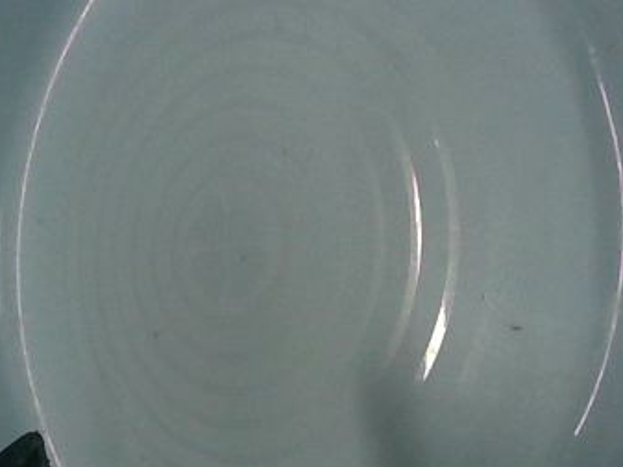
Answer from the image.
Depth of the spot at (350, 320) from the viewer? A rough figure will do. approx. 0.13m
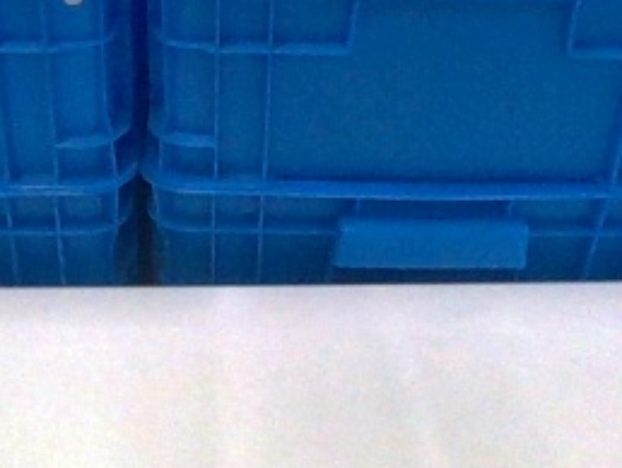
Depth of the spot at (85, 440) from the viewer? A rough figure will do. approx. 0.44m
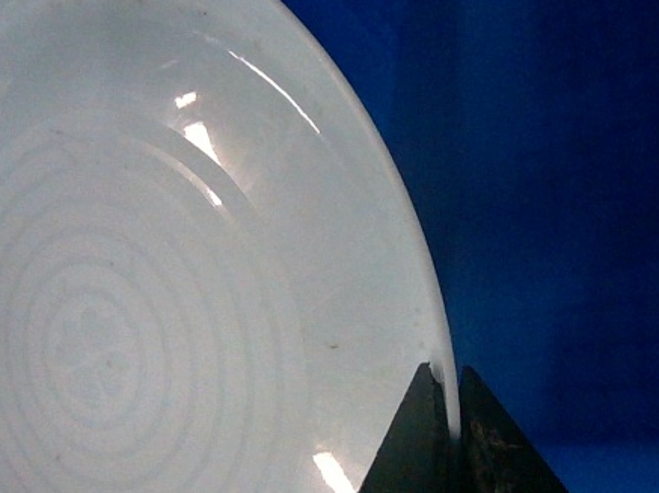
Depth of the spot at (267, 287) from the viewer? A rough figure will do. approx. 0.12m
